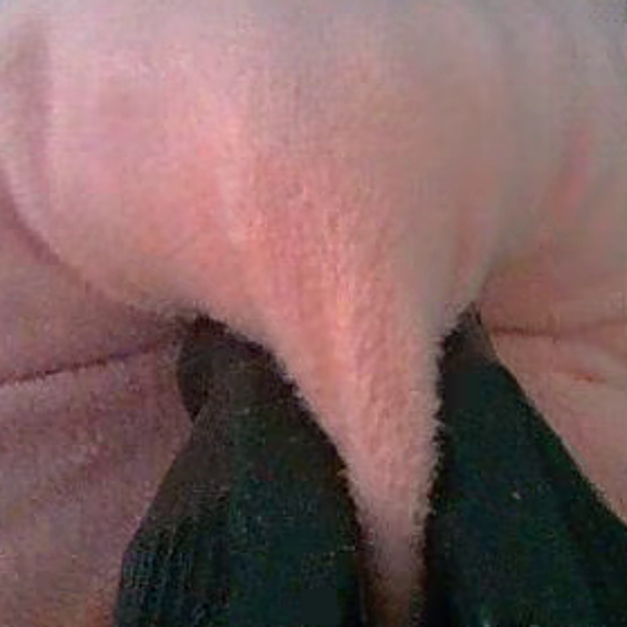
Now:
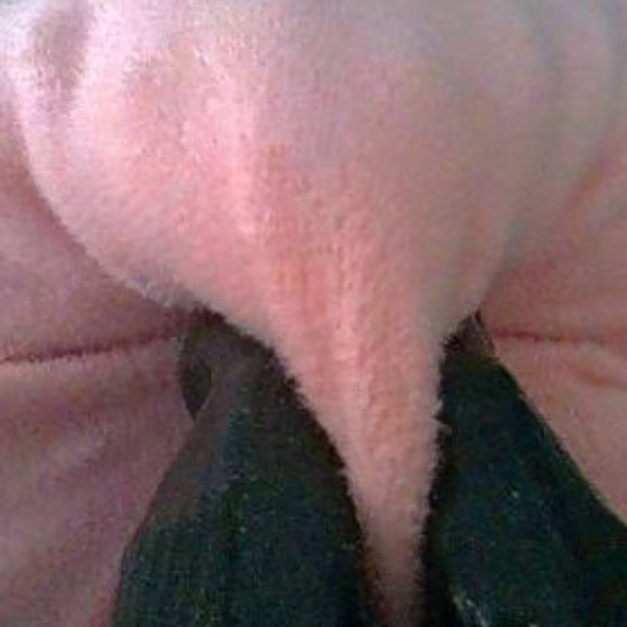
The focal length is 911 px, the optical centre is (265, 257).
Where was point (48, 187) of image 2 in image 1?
moved
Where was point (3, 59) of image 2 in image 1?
moved
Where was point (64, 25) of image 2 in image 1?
moved
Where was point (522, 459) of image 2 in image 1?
on the gripper
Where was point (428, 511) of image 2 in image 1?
on the gripper
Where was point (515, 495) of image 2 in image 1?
on the gripper
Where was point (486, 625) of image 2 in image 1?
on the gripper
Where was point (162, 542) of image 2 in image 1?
on the gripper
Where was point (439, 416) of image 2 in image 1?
on the gripper
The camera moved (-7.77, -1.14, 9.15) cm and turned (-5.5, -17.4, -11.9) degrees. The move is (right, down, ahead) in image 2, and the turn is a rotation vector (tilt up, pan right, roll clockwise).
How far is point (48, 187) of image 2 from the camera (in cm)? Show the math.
In image 1: it moved, so can't triangulate
Depth by eye ≈ 8.9 cm
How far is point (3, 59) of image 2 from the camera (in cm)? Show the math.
In image 1: it moved, so can't triangulate
Depth by eye ≈ 9.4 cm
